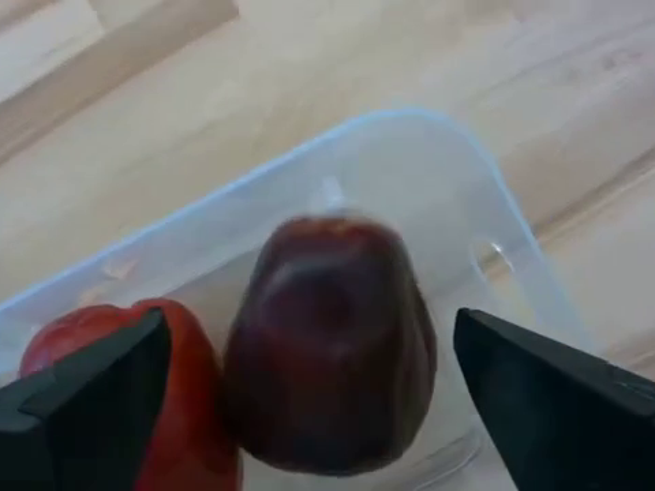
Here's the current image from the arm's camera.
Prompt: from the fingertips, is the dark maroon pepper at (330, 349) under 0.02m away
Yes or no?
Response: yes

